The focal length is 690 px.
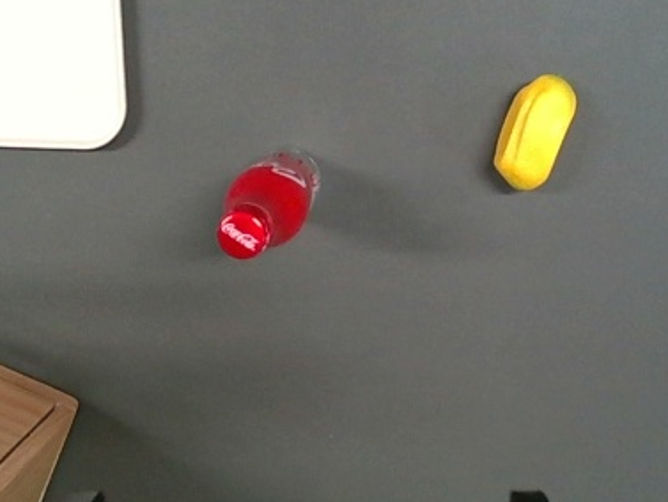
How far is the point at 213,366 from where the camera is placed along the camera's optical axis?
22.72 inches

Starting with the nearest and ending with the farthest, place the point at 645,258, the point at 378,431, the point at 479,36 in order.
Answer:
the point at 479,36, the point at 645,258, the point at 378,431

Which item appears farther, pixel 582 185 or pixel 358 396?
pixel 358 396

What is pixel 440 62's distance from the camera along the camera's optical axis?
0.51 meters

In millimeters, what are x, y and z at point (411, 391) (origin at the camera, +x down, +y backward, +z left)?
(119, -576, -66)

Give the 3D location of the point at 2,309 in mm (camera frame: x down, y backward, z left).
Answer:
(49, -571, 277)

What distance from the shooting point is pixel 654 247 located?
1.763ft

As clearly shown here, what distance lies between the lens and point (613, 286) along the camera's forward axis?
546 mm

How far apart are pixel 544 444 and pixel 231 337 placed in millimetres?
285

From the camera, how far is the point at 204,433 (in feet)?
1.95

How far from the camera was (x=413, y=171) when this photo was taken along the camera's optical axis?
0.53m

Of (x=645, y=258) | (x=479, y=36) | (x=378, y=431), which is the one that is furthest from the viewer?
(x=378, y=431)

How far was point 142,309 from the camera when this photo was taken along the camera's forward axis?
1.859 feet

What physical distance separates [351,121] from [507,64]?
12.3cm

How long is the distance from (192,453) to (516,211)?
346 mm

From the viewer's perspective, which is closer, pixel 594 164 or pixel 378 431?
pixel 594 164

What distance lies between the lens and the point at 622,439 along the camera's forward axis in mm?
580

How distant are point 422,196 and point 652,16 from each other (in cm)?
21.1

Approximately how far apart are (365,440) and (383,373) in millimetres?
66

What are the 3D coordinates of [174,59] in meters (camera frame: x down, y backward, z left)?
(-0.143, -0.516, 0.119)

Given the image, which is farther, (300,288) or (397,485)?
(397,485)

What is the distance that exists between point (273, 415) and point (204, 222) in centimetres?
17.7

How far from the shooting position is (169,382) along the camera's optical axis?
582 mm
